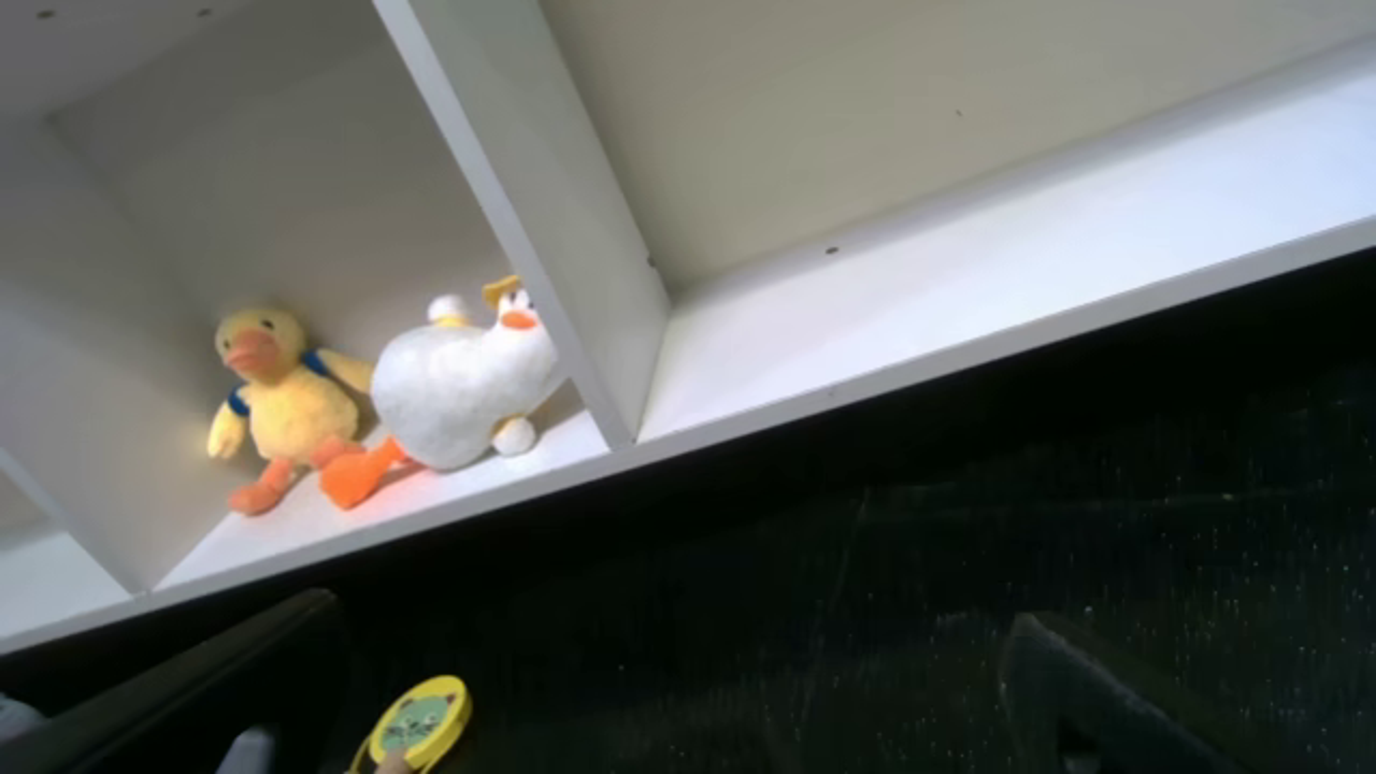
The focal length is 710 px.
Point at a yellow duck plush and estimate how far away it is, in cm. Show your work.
Position in the image: (297, 416)
Endpoints: (282, 496), (296, 320)
Apparent size = sqrt((296 - 282)^2 + (496 - 320)^2) = 177 px
Real size ≈ 11.7 cm
Depth = focal length * real size / apparent size = 710 * 11.7 / 177 = 46.9 cm
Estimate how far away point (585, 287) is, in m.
0.34
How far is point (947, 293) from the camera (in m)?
0.33
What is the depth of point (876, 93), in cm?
43.1
